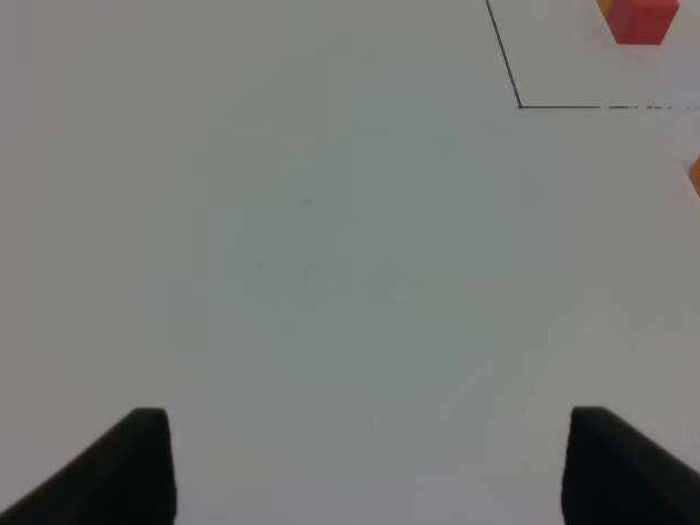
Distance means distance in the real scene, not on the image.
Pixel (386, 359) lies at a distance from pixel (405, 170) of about 15.9 cm.
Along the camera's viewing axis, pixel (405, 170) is 48.7 cm out.
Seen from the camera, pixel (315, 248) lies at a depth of 43.5 cm.
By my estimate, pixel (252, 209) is 45.2 cm from the camera.
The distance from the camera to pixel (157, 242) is 42.8 cm.
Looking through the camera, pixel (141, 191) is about 45.5 cm away.
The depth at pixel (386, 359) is 38.8 cm.
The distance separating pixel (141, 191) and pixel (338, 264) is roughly 14.3 cm.
